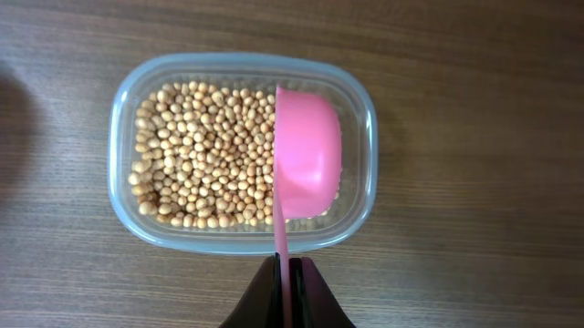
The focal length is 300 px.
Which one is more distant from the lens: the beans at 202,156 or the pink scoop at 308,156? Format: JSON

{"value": "beans"}

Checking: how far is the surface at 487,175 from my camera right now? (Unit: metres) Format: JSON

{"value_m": 0.276}

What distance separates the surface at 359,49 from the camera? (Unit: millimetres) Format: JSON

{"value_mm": 264}

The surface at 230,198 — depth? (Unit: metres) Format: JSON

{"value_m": 0.193}

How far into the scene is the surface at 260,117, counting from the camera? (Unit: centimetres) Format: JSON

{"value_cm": 20.9}

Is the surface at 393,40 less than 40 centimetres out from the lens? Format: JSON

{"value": true}

